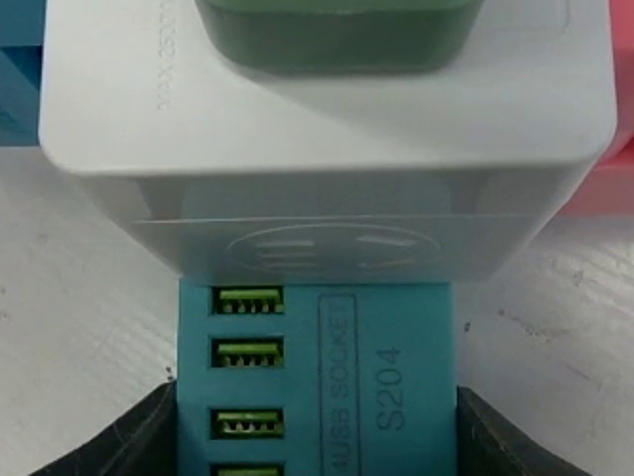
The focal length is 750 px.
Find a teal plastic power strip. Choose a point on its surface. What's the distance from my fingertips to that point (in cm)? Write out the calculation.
Where the fingertips would meet: at (318, 405), depth ≈ 14.9 cm
Teal plastic power strip: at (368, 398), depth ≈ 12.7 cm
Forward = object depth − fingertip depth = 12.7 − 14.9 = -2.2 cm
Right of the fingertips ≈ 0.9 cm
Down from the fingertips ≈ -0.4 cm
Distance = √(forward² + right² + down²) = √((-2.2)² + 0.9² + (-0.4)²) = 2.4 cm
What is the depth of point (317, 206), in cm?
8.6
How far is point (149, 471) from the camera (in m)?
0.11
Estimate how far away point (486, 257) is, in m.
0.11
